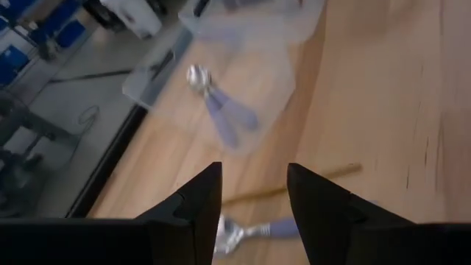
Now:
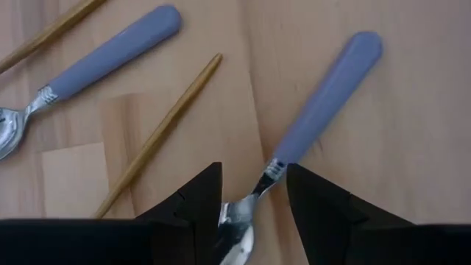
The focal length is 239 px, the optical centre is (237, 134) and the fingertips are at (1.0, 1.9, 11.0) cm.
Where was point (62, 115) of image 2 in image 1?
[265, 245]
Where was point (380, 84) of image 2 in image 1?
out of view
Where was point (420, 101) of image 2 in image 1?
out of view
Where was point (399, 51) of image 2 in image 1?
out of view
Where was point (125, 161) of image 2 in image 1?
out of view
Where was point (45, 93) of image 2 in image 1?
[264, 227]
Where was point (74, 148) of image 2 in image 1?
out of view
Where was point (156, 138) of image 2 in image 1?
out of view
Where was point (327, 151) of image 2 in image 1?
out of view
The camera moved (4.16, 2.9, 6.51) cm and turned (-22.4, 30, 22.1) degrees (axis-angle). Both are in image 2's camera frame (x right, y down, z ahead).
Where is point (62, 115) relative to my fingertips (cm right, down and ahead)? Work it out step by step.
Match in image 1: (265, 245)
Lens distortion: small
With the camera's turn undone = (265, 245) rotated by (22.4, -30, -22.1) degrees = (161, 154)
Shift in x = 161 - 62 = 99 px
Pixels from centre = 161 - 237 = -76 px
Depth = (focal length · move right - pixels from centre · move ahead) / shift = (239 · 4.16 - (-76) · 6.51) / 99 = (994.24 - (-494.76)) / 99 = 1489 / 99 = 15.0 cm
Right of the camera = (x - centre x) · depth / focal length = (62 - 237) · 15.0 / 239 = -11.0 cm
Down from the camera = (y - centre y) · depth / focal length = (115 - 134) · 15.0 / 239 = -1.2 cm
From the fingertips = (right, down, depth) - fingertips = (-11.0, -1.2, 15.0) - (1.0, 1.9, 11.0) = (-12.0, -3.1, 4.0) cm
Would the fingertips close on that exact spot? no
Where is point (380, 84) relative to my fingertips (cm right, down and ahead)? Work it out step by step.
Match in image 1: out of view, so can't triangulate
Depth ≈ 13.2 cm
Right of the camera = (x - centre x) · depth / focal length = (380 - 237) · 13.2 / 239 = 7.9 cm
Down from the camera = (y - centre y) · depth / focal length = (84 - 134) · 13.2 / 239 = -2.8 cm
From the fingertips = (right, down, depth) - fingertips = (7.9, -2.8, 13.2) - (1.0, 1.9, 11.0) = (6.9, -4.7, 2.2) cm
Would the fingertips close on that exact spot? no
